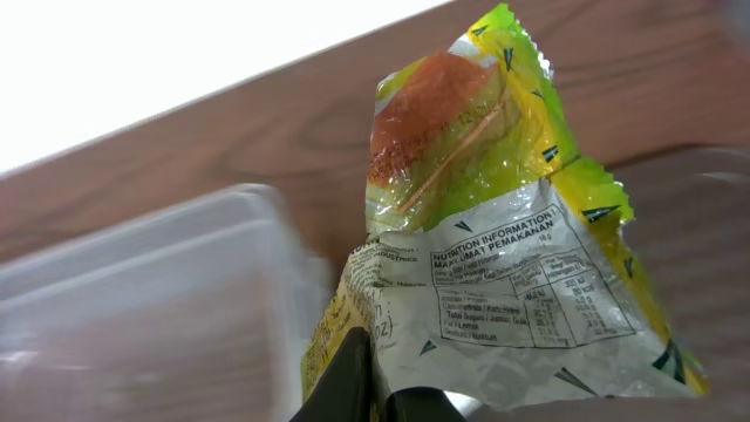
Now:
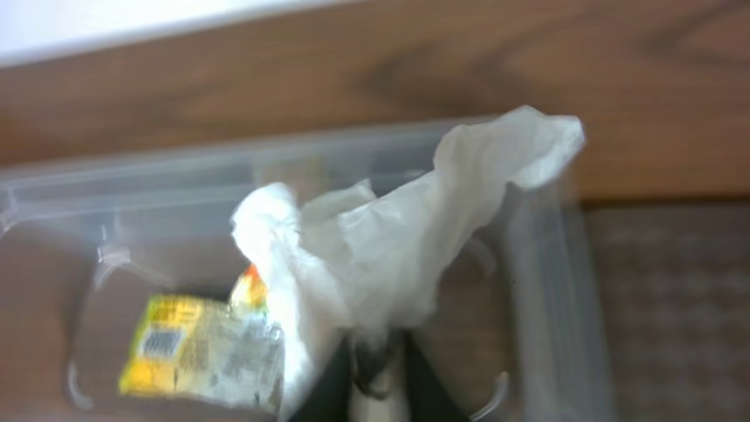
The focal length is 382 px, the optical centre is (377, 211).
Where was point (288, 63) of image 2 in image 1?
[153, 168]
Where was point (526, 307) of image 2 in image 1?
hidden
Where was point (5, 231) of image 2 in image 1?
out of view
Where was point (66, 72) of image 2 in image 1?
out of view
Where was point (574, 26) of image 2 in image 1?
[364, 95]
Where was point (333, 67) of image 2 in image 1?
[189, 164]
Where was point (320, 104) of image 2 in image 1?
[181, 198]
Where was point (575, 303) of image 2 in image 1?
hidden
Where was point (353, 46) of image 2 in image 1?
[203, 143]
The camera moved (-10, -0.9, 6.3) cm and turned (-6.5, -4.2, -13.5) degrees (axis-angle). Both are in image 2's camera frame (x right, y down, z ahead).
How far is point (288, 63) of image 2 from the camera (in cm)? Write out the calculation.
Match in image 1: (153, 168)
Lens distortion: small
Corrected for the turn = (153, 168) rotated by (6.5, 4.2, 13.5) degrees = (204, 78)
Shift in x = 204 - 288 = -84 px
Pixels from centre = 204 - 377 = -173 px
Depth = (focal length * move right - pixels from centre * move ahead) / shift = (382 * (-10) - (-173) * 6.3) / (-84) = (-3820 - (-1089.9)) / (-84) = -2730.1 / (-84) = 32.5 cm
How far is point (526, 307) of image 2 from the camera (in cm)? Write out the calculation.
Match in image 1: hidden, so can't triangulate
Depth ~ 20.9 cm
